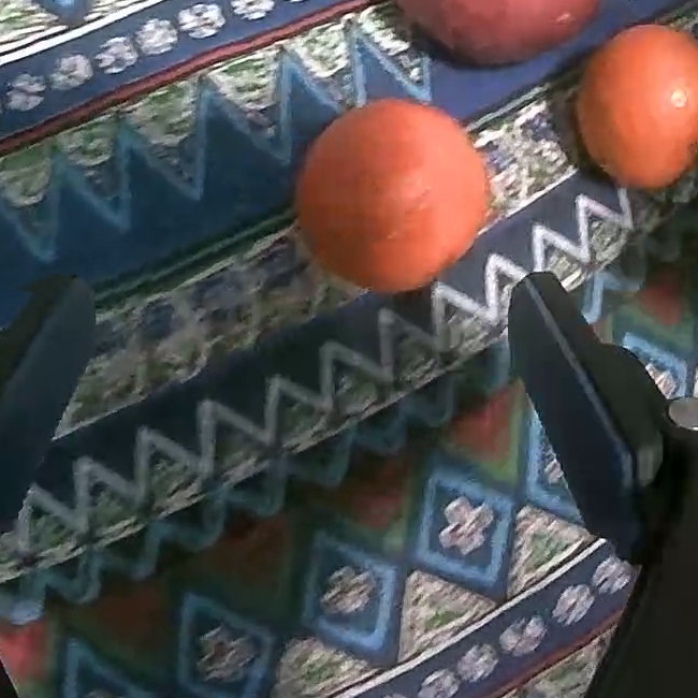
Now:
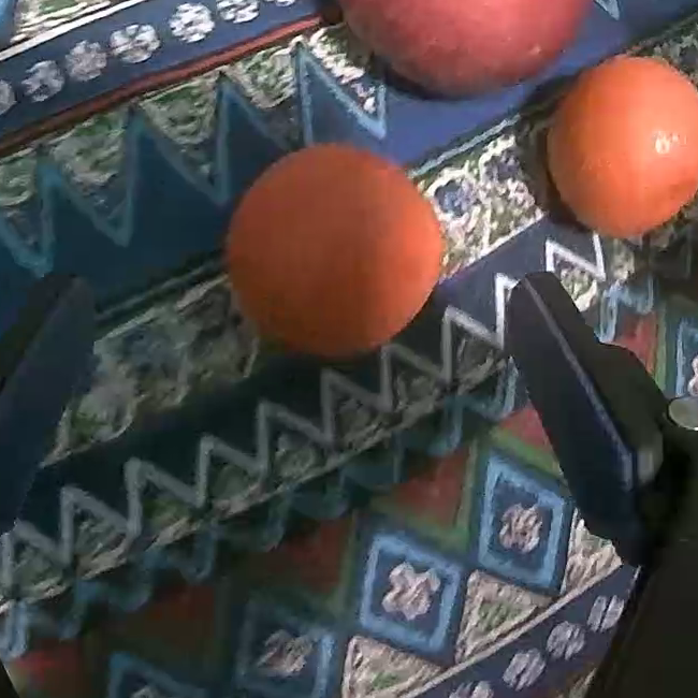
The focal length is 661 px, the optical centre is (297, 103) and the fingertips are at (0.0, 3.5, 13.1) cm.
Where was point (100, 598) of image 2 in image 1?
[172, 539]
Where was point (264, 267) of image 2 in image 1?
[328, 216]
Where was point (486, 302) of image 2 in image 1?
[526, 250]
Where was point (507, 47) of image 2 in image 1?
[539, 15]
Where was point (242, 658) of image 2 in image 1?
[308, 595]
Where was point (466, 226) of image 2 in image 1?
[505, 181]
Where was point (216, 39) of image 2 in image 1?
[276, 16]
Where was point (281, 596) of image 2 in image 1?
[346, 531]
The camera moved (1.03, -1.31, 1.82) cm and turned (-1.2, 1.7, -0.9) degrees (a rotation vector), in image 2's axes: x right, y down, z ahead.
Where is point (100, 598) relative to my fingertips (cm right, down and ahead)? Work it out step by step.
Match in image 1: (172, 539)
Lens distortion: too large to triangulate
Depth by eye: about 11.9 cm
Right of the camera: about -4.7 cm
Down from the camera: about 11.8 cm
From the fingertips = (right, down, depth) - fingertips = (-4.7, 11.8, 11.9) - (0.0, 3.5, 13.1) = (-4.7, 8.3, -1.2) cm
Between the fingers? no
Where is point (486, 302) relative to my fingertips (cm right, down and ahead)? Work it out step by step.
Match in image 1: (526, 250)
Lens distortion: large, but it has little effect on this depth
Without the rotation = (526, 250) rotated by (1.2, -1.7, 0.9) degrees = (501, 238)
Disparity in y = 238 - 302 = -64 px
Pixels from centre = 238 - 103 = 135 px
Depth = (focal length * move down - pixels from centre * move ahead) / disparity = (661 * (-1.31) - 135 * 1.82) / (-64) = (-865.91 - 245.7) / (-64) = -1111.61 / (-64) = 17.4 cm
Right of the camera: about 5.3 cm
Down from the camera: about 5.5 cm
From the fingertips = (right, down, depth) - fingertips = (5.3, 5.5, 17.4) - (0.0, 3.5, 13.1) = (5.3, 2.0, 4.3) cm
Between the fingers? no
